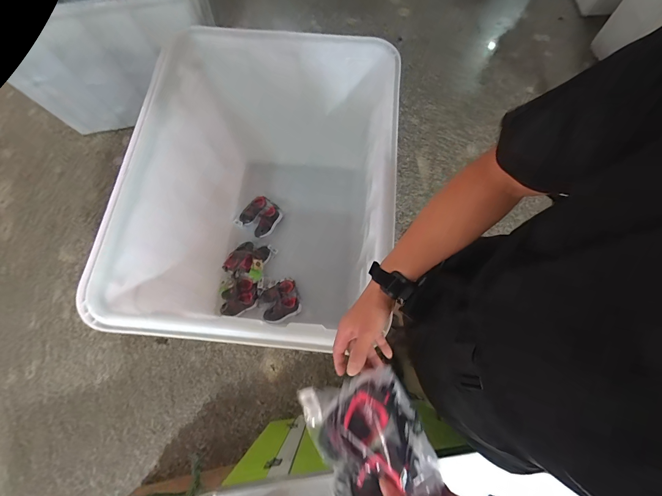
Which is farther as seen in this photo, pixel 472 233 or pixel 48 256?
pixel 48 256

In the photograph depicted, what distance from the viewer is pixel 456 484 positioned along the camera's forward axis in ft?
2.337

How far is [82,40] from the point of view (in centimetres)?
115.0

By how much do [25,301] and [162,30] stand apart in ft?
4.353

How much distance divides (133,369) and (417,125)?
185.2cm

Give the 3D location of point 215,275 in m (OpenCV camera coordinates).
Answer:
(-0.496, 0.120, 1.307)

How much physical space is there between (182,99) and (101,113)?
2.619ft

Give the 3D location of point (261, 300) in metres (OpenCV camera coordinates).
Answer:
(-0.304, 0.231, 1.327)

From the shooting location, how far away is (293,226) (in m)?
1.447

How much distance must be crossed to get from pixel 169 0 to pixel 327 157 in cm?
80.8

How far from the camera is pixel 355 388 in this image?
1.465 ft

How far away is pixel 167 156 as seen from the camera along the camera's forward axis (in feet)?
3.322

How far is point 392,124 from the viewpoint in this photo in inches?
32.05

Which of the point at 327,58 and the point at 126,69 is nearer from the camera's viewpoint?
the point at 327,58

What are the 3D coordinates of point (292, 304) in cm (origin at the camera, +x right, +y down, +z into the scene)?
(-16.3, 24.1, 130.0)

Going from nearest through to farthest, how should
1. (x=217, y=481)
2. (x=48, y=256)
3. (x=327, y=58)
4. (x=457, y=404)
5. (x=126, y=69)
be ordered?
(x=457, y=404) < (x=327, y=58) < (x=217, y=481) < (x=126, y=69) < (x=48, y=256)

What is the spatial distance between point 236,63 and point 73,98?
86.2cm

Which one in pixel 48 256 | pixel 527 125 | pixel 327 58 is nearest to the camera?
pixel 527 125

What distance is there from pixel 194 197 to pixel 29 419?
1.150 metres

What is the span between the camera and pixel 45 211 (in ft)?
4.968

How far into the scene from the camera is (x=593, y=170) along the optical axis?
293 millimetres

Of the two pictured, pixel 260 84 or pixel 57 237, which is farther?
pixel 57 237

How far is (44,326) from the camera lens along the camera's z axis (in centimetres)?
133.1
